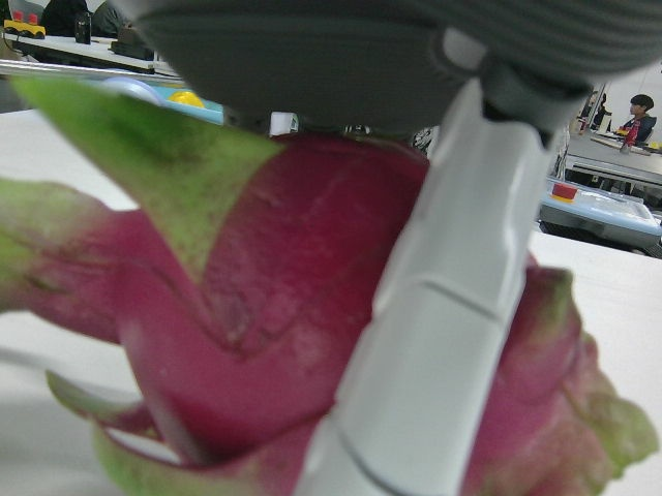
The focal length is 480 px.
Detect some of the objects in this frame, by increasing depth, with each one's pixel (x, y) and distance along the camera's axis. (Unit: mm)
1. blue plastic tray: [620, 218]; 601 mm
2. red and yellow block: [561, 191]; 625 mm

